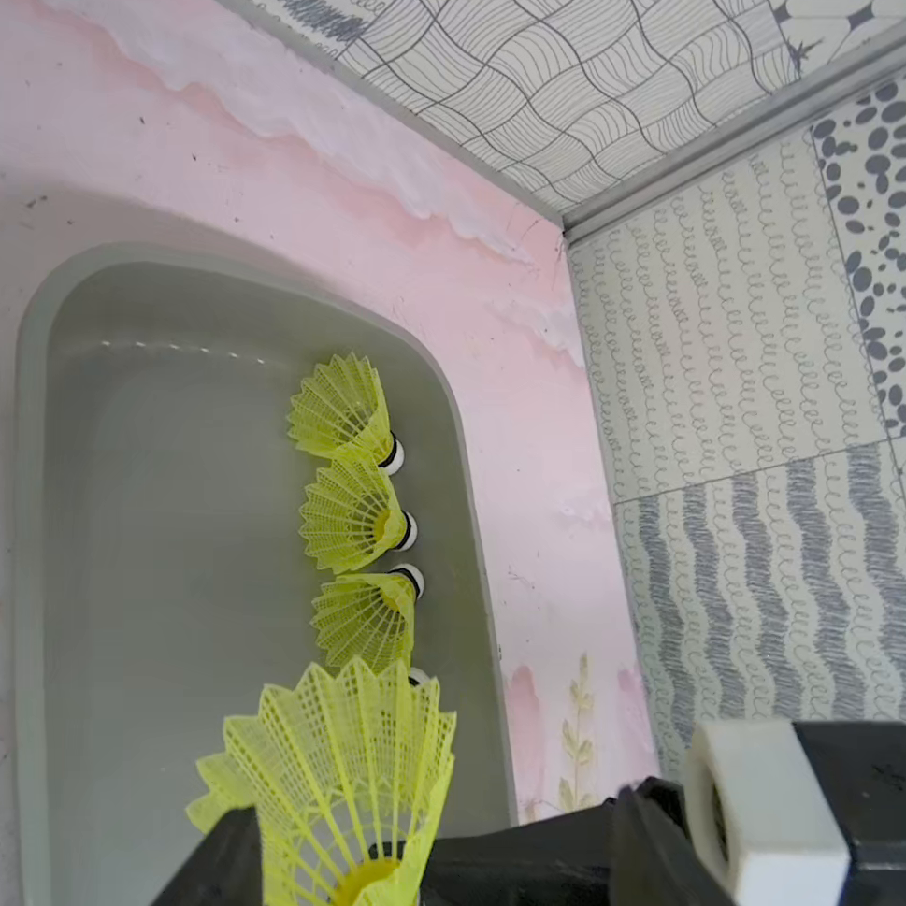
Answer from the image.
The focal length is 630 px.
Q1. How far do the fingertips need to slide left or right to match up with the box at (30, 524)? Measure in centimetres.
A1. left: 13.9 cm

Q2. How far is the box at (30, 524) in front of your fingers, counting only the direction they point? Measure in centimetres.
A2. ~12.4 cm

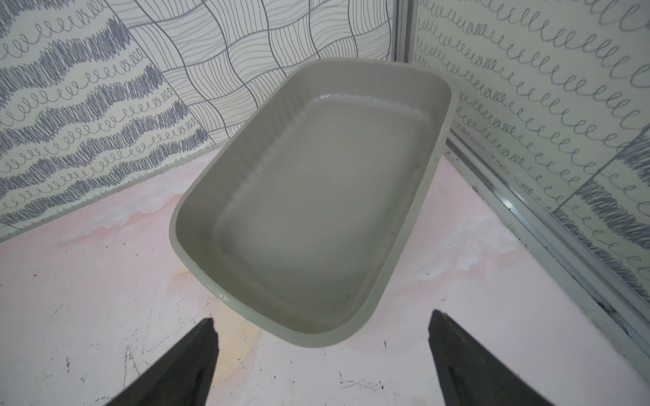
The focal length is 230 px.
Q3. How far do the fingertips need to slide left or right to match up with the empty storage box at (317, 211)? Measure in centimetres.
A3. left: 0.8 cm

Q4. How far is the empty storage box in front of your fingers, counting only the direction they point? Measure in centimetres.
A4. ~20.2 cm

